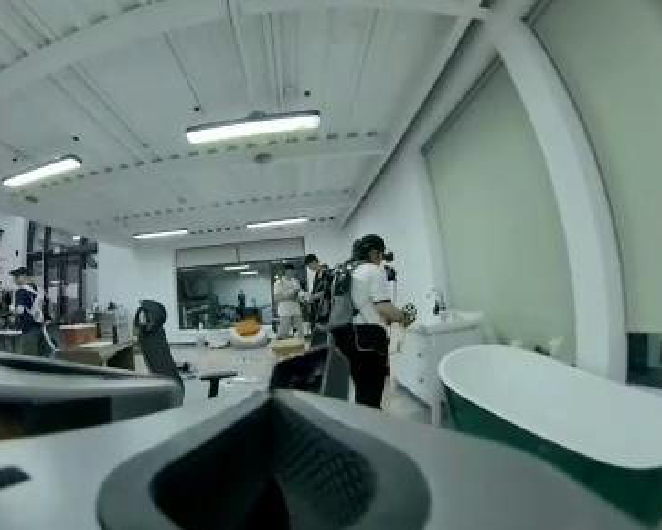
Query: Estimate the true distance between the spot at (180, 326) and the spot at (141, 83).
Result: approx. 3.52 m
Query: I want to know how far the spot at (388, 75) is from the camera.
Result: approx. 2.15 m
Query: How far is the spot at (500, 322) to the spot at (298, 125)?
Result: approx. 2.23 m
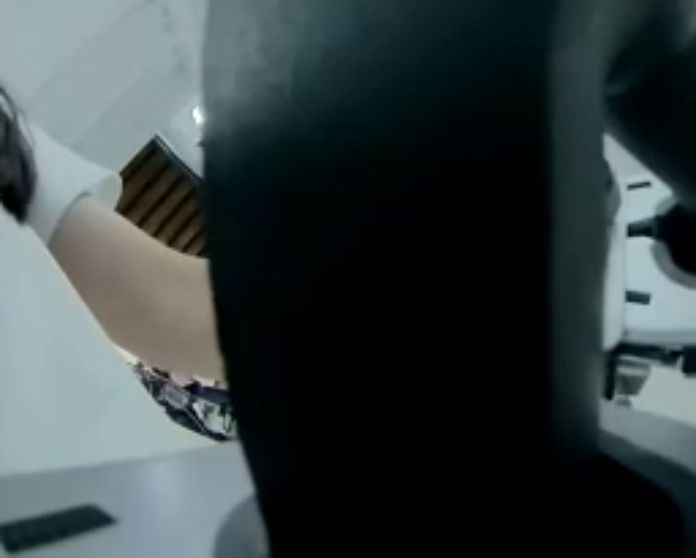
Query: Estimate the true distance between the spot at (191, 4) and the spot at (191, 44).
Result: approx. 0.61 m
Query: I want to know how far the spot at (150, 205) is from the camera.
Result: approx. 4.37 m
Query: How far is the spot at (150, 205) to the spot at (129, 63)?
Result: approx. 1.60 m
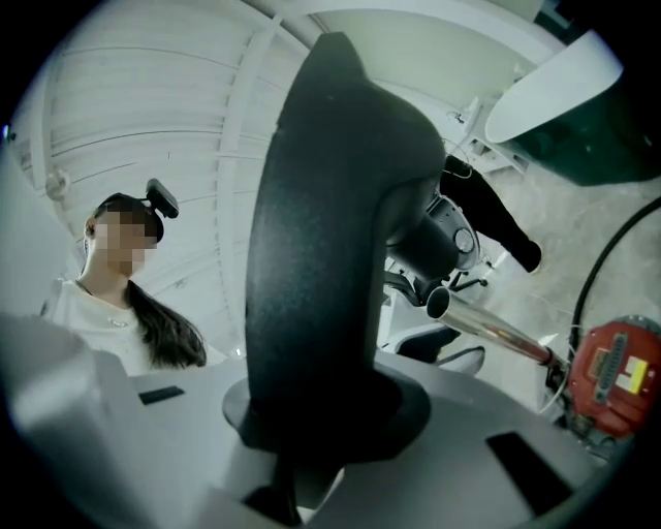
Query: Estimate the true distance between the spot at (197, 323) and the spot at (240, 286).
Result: approx. 1.08 m
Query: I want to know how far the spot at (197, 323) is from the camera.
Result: approx. 2.22 m
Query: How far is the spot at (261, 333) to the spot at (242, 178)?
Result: approx. 2.31 m
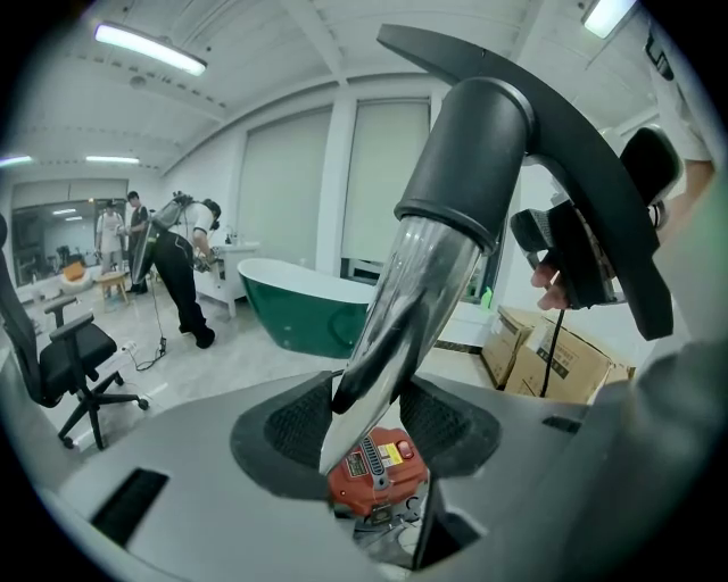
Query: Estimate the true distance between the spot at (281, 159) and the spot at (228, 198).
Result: approx. 0.94 m
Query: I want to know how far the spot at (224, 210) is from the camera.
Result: approx. 1.90 m
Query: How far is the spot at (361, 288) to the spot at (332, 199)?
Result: approx. 0.91 m
